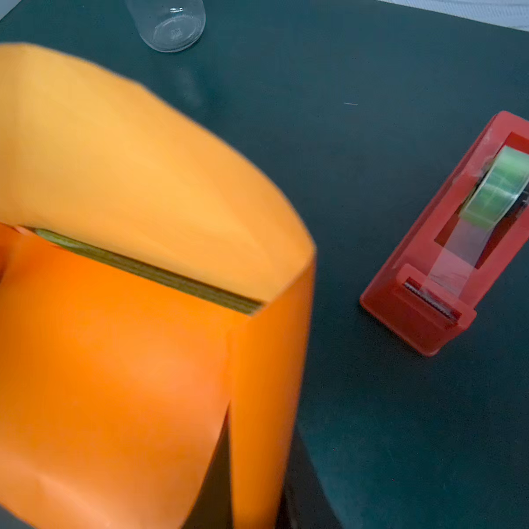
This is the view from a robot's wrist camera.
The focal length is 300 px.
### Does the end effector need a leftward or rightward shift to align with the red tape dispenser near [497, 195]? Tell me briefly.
Looks like right.

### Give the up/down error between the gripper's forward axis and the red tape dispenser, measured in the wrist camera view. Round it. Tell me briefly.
Move 4cm up.

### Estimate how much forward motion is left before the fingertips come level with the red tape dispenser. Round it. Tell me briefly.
Estimated 11cm.

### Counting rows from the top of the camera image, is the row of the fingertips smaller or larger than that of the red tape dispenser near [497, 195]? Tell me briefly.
The row number is larger for the fingertips.

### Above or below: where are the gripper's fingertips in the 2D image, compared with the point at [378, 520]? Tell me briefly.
The gripper's fingertips appear above the point at [378, 520] in the 2D image.

